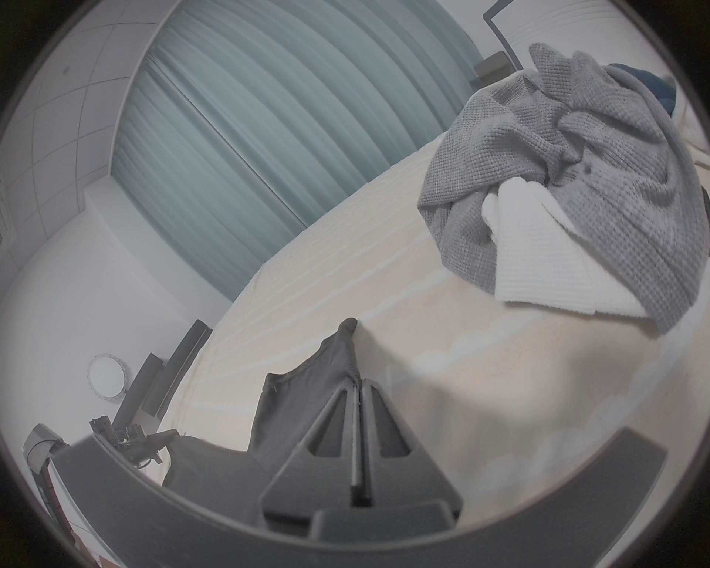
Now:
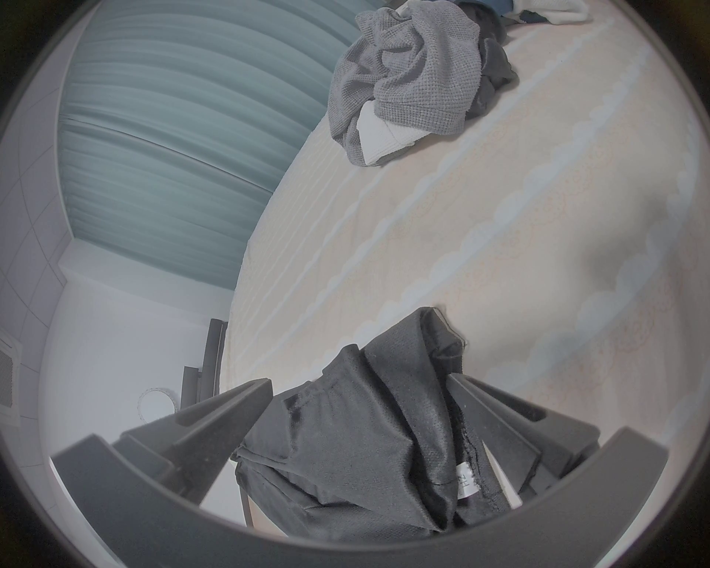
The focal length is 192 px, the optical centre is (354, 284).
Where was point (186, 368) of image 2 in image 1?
[152, 356]
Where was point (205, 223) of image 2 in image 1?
[230, 227]
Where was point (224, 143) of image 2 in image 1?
[279, 159]
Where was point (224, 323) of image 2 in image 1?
[208, 329]
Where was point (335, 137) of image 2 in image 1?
[424, 206]
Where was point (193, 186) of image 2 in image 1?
[233, 187]
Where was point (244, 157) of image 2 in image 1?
[292, 180]
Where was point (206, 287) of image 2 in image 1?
[206, 286]
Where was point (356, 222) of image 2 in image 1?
[437, 408]
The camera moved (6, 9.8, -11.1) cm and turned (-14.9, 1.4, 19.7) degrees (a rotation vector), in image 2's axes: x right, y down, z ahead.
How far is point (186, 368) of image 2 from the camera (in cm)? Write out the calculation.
Same point in image 1: (152, 356)
Lens distortion: too large to triangulate
Depth by eye ≈ 156.9 cm
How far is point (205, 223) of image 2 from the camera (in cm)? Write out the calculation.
Same point in image 1: (230, 227)
Lens distortion: too large to triangulate
Depth by eye ≈ 148.2 cm
